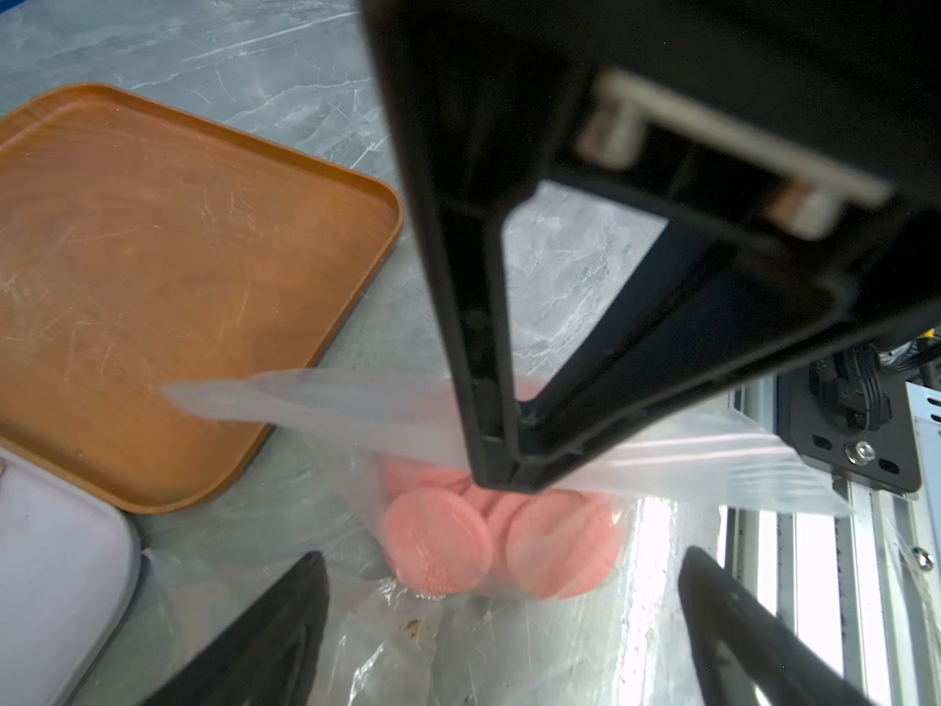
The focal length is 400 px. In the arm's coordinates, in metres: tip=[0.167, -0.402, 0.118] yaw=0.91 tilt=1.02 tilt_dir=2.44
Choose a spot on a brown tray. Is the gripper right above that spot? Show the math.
Brown tray: at (164, 248)
Spot straight below the gripper: (493, 587)
Gap right in the picture ≈ -0.216 m
Gap up in the picture ≈ 0.178 m
Picture right, in the arm's axes = (cos(yaw), sin(yaw)) = (cos(0.91), sin(0.91)) = (0.614, 0.790)
Picture up, in the arm's axes = (-sin(yaw), cos(yaw)) = (-0.790, 0.614)
Move = gap right × picture right + gap up × picture up = -0.216 × (0.614, 0.790) + 0.178 × (-0.790, 0.614) = (-0.273, -0.061) m
Target = tip + move = (0.167, -0.402) + (-0.273, -0.061) = (-0.106, -0.463) m
Distance to move = √((-0.273)² + (-0.061)²) = 0.280 m
Lined up (within 0.02 m)? 0.280 ≥ 0.02, so no
